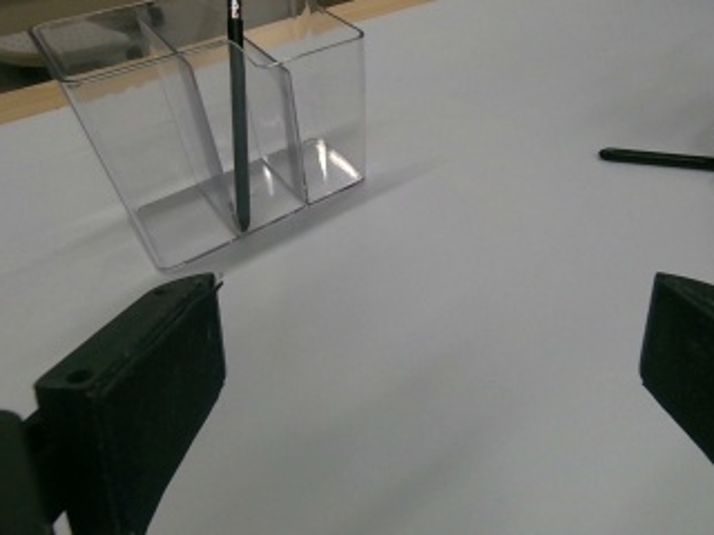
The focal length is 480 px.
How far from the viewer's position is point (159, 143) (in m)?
0.199

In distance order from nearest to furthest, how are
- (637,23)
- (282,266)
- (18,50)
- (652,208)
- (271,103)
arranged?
(271,103)
(282,266)
(652,208)
(637,23)
(18,50)

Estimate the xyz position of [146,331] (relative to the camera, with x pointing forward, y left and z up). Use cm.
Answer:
(7.5, 3.2, -1.0)

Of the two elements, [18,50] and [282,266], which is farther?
[18,50]

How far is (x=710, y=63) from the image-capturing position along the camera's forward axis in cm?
38.0

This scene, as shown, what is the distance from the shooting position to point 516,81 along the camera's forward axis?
364mm

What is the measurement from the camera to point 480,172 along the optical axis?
0.290m

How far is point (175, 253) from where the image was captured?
0.779 feet

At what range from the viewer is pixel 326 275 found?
9.41 inches

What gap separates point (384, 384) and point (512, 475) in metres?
0.059

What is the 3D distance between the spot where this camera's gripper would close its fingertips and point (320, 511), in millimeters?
99

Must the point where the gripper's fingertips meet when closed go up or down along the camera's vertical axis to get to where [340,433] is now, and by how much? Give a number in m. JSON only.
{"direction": "down", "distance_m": 0.057}

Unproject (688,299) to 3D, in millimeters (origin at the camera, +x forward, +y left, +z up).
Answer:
(77, -55, -5)

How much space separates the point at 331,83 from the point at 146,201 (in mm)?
100

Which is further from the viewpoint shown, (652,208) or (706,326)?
(652,208)

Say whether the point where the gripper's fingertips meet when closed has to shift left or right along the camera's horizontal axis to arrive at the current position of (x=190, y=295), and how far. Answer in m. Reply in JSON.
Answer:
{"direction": "left", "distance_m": 0.046}

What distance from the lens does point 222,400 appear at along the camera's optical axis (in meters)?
0.196

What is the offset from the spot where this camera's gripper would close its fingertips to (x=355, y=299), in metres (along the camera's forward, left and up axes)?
(0.117, 0.017, -0.009)

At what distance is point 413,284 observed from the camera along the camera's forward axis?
23.4cm

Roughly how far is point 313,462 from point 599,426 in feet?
0.361

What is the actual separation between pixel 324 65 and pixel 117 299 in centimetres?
14.7

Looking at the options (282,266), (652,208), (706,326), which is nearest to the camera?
(706,326)

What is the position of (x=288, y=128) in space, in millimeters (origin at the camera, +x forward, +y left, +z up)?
(230, 32, 66)

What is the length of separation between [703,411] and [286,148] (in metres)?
0.202

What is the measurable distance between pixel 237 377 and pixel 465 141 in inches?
8.17

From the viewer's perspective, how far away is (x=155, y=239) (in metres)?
0.226

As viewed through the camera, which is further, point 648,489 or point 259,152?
point 259,152
